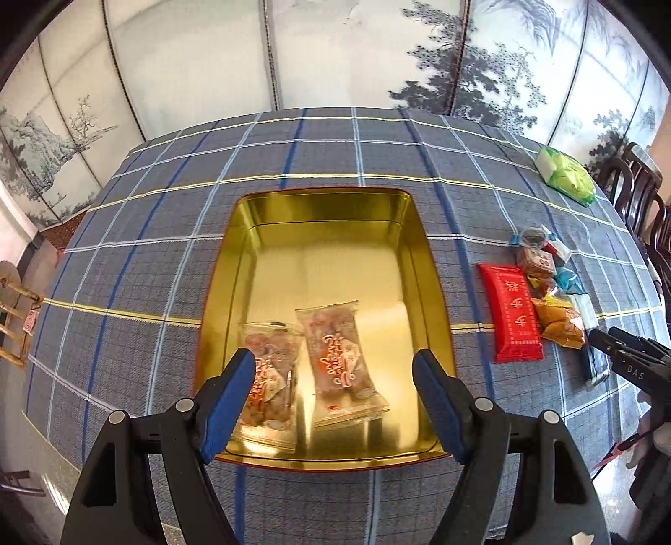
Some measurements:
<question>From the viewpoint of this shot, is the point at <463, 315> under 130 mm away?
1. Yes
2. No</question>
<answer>2.</answer>
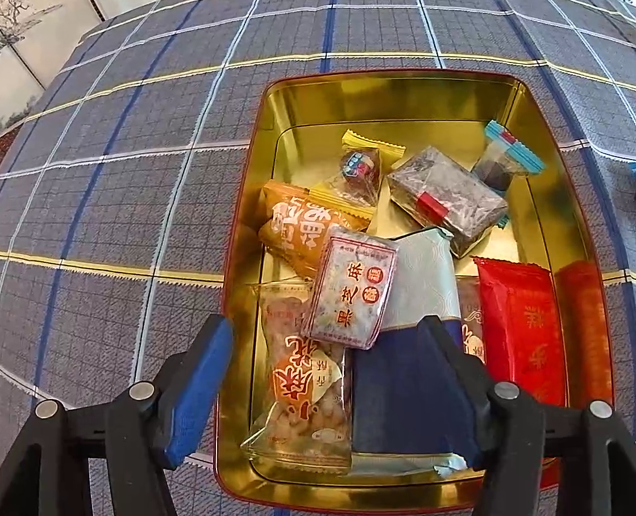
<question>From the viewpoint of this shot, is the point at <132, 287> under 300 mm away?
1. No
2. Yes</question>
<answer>2.</answer>
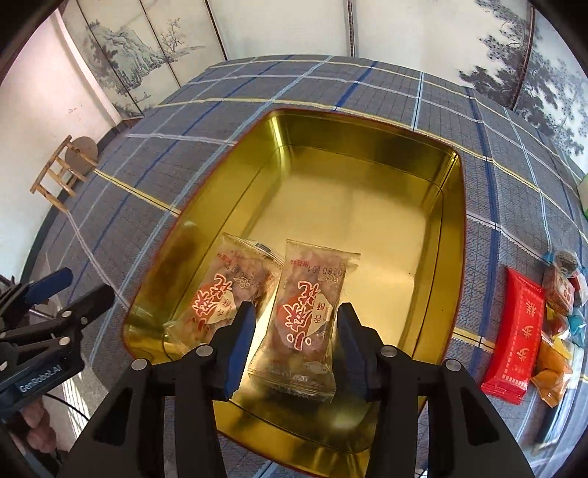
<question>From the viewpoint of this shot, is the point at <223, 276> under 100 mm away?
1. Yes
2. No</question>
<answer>2.</answer>
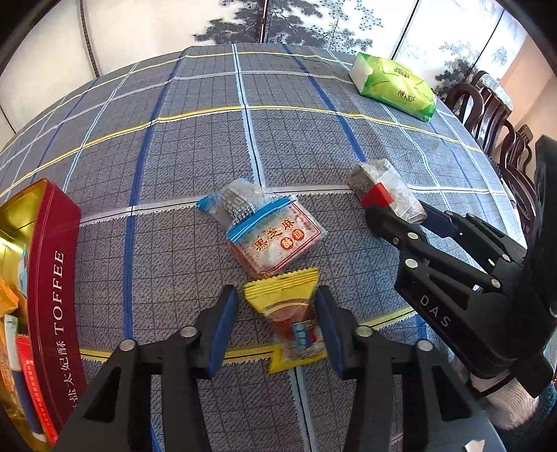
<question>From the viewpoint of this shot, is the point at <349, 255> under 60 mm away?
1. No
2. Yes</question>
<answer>1.</answer>
